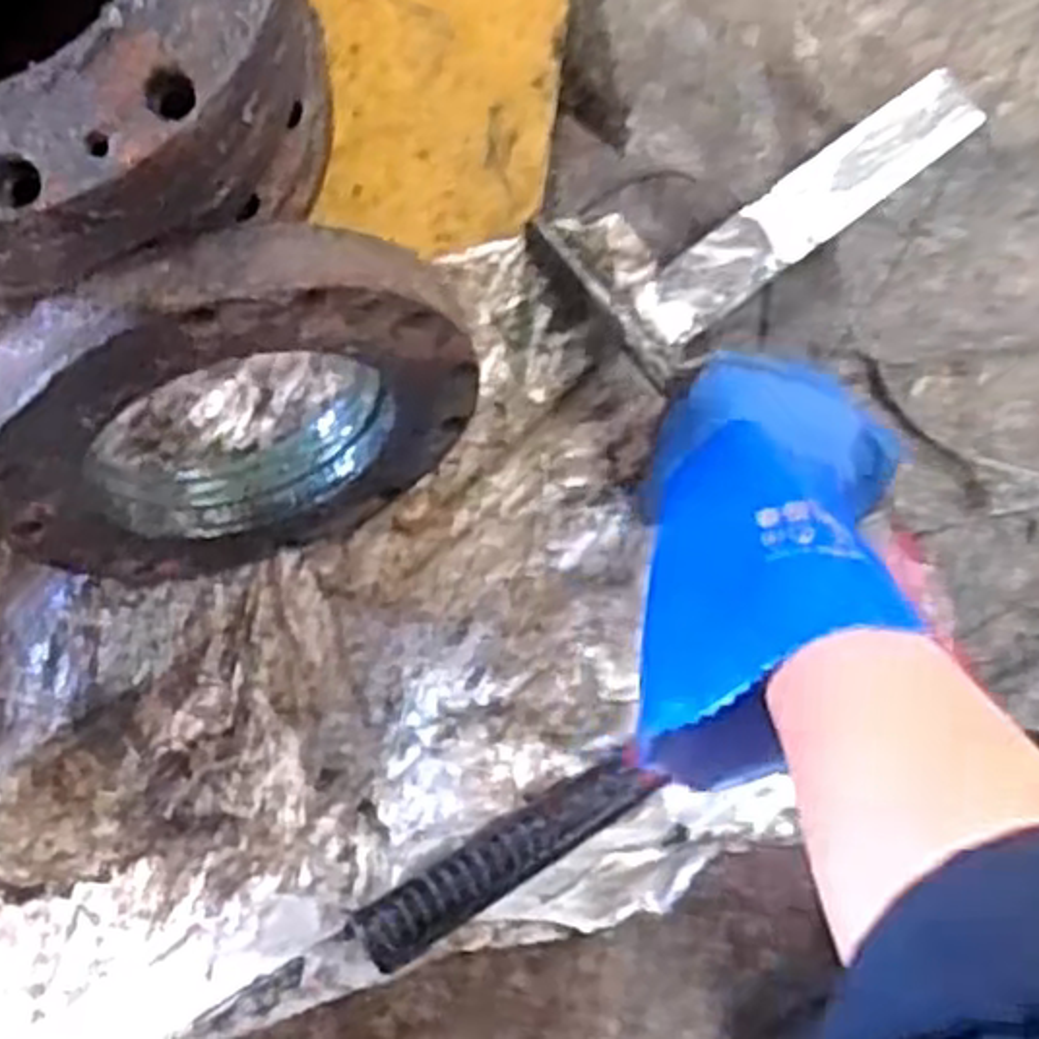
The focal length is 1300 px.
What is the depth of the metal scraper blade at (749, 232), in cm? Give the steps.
Opposite edges: (619, 347), (948, 70)
True size ≈ 20.9 cm
Size in the image = √((948 − 619)² + (347 − 70)²) = 430 px
Distance from the camera = focal length × true size ÷ size in the image = 1300 × 20.9 ÷ 430 = 63.2 cm
